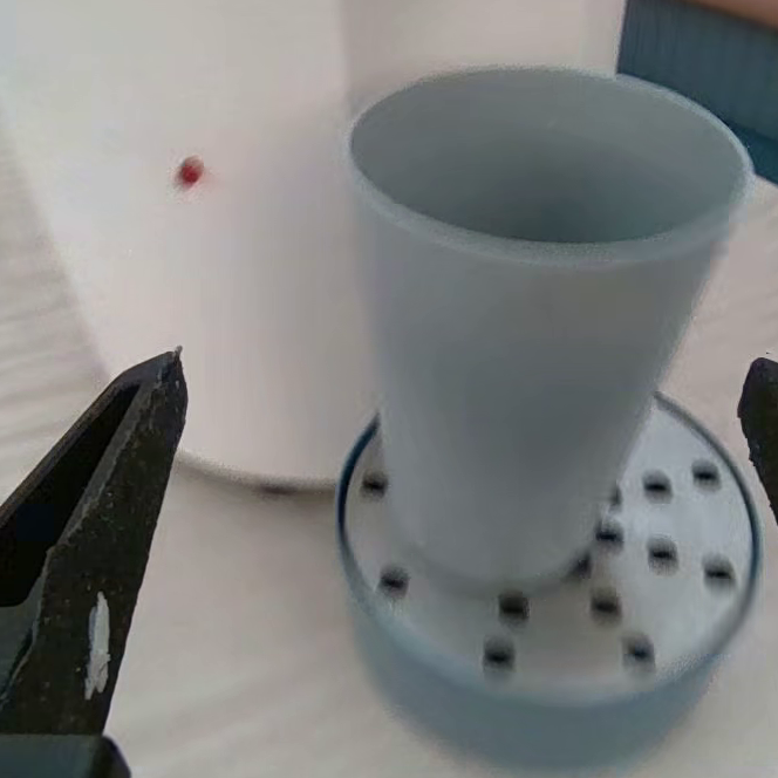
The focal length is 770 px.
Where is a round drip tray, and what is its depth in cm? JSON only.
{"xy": [550, 674], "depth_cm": 20.8}
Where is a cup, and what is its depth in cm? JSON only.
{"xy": [555, 179], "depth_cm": 19.6}
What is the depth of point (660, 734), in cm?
23.3
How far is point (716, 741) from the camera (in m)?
0.237
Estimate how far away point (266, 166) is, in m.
0.212
